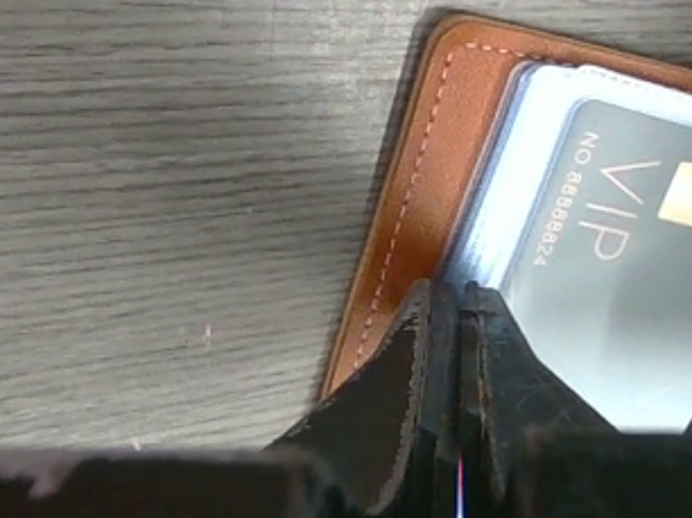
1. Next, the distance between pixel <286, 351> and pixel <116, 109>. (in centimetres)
roughly 5.0 centimetres
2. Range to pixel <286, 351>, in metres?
roughly 0.151 metres
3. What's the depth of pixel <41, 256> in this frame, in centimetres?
roughly 12.9 centimetres
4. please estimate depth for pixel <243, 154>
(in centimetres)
roughly 13.1 centimetres
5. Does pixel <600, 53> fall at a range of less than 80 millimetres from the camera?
no
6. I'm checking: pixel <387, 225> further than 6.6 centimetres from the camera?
yes
